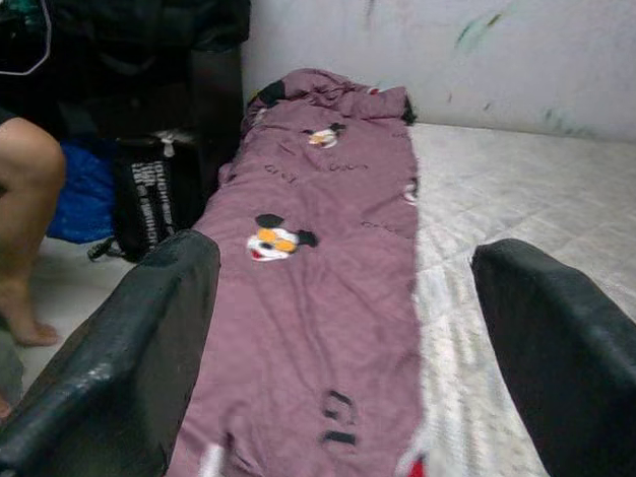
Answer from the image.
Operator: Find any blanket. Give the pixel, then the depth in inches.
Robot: column 327, row 297, 24.7 inches
